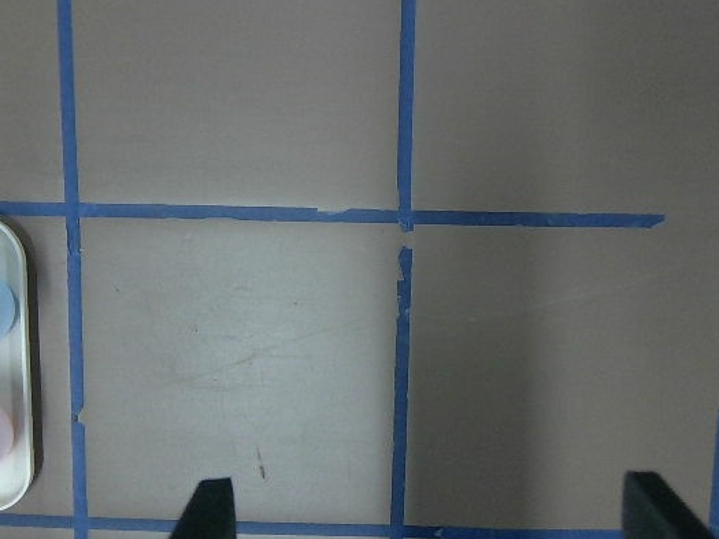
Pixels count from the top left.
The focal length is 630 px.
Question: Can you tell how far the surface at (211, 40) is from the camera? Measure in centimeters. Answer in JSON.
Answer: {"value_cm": 44.5}

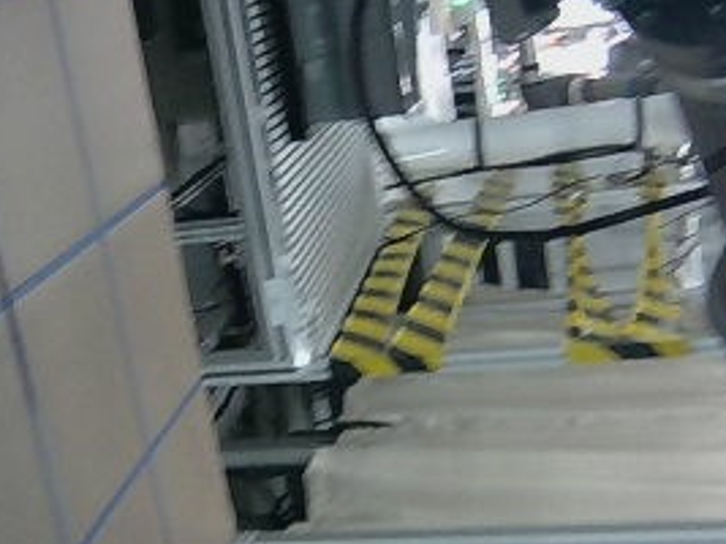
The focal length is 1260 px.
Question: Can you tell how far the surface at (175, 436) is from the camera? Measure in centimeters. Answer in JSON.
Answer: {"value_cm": 137.8}

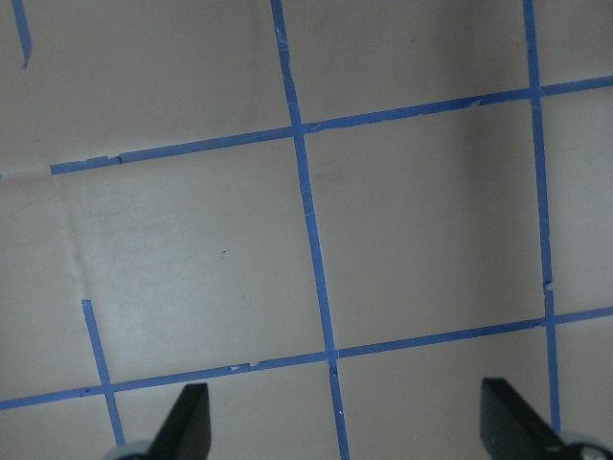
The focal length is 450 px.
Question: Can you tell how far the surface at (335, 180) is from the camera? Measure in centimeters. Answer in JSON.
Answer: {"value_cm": 45.2}

